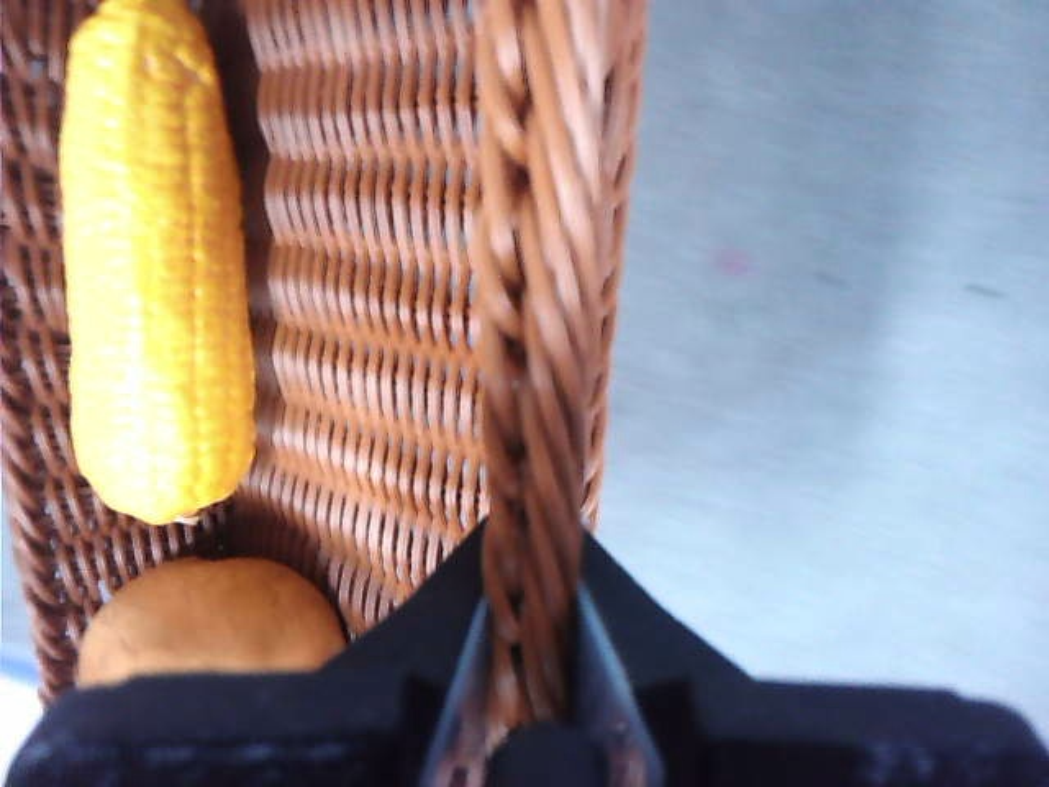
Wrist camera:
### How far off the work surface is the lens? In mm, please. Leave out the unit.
306

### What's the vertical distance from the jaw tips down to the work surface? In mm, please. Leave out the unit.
181

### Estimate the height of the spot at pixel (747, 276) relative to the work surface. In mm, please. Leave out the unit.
0

